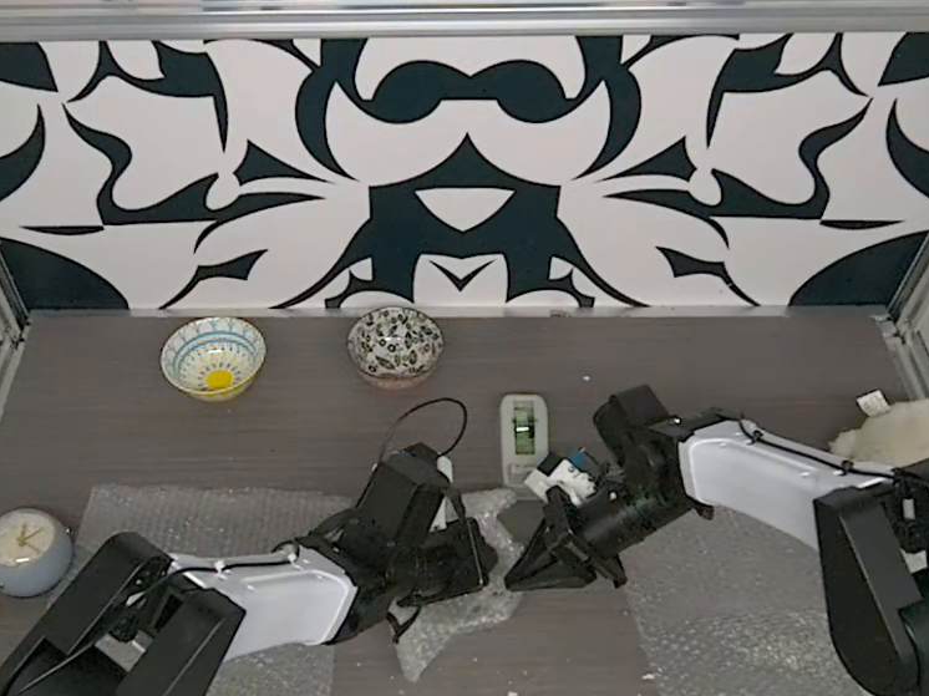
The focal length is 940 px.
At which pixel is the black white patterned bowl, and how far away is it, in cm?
(394, 348), 116.4 cm
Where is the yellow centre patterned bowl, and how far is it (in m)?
(214, 360), 1.163 m
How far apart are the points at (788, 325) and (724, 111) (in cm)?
32.7
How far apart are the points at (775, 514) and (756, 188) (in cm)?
60.7
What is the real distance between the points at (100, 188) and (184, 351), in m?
0.22
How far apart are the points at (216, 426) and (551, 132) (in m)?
0.51
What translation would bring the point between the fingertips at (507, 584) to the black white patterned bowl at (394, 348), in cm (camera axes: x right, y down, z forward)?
-11.8, -24.7, 24.2
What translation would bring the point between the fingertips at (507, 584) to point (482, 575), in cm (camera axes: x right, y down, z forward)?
-3.0, -2.3, -8.0
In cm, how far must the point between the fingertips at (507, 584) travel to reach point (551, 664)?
9.2
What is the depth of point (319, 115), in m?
1.06
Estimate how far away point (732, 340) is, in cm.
123.8
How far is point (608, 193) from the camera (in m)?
1.14
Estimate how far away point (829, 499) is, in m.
0.58
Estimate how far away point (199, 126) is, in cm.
105.3
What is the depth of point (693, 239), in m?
1.19
